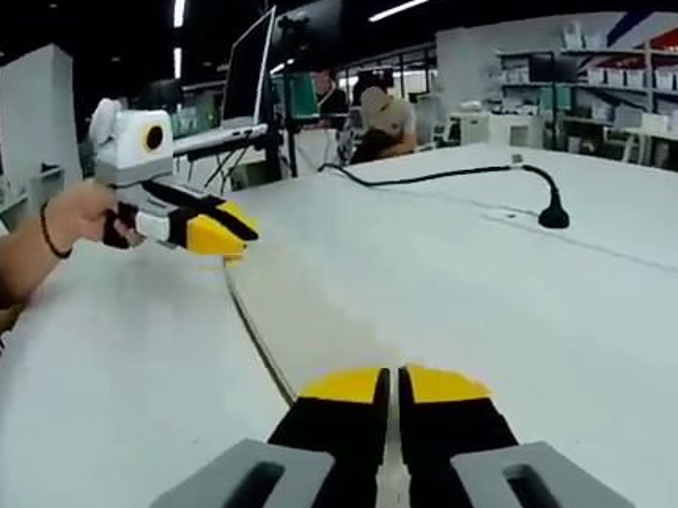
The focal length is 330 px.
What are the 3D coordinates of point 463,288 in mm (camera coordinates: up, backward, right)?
(-28, -239, 93)

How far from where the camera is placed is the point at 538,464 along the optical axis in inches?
1.88

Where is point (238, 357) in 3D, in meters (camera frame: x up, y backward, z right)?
(-0.068, -0.202, -0.067)

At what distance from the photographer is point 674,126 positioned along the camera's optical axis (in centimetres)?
141.8

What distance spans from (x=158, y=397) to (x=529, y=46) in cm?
561.5

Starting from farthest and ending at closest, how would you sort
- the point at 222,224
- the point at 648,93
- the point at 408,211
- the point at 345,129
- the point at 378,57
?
the point at 378,57 > the point at 648,93 > the point at 345,129 > the point at 408,211 > the point at 222,224

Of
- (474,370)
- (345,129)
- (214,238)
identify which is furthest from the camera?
(345,129)

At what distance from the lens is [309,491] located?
0.166 ft

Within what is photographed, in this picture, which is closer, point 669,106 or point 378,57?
point 669,106

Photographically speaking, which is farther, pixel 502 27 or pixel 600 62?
pixel 502 27

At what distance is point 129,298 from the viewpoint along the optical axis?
28.5 centimetres

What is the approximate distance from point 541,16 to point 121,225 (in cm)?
563.4

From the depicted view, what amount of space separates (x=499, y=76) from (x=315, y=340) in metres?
5.638

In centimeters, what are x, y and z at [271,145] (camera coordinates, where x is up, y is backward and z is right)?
(26.1, -77.7, -17.3)

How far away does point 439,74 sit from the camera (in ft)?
16.851

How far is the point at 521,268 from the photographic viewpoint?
0.818 ft

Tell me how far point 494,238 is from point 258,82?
514mm

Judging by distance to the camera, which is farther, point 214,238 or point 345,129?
point 345,129

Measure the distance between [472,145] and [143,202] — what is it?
0.933 m

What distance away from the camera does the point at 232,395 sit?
171mm

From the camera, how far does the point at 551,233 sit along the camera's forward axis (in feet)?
0.970

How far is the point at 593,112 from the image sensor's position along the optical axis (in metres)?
3.218

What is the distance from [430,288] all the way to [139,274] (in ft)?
1.024
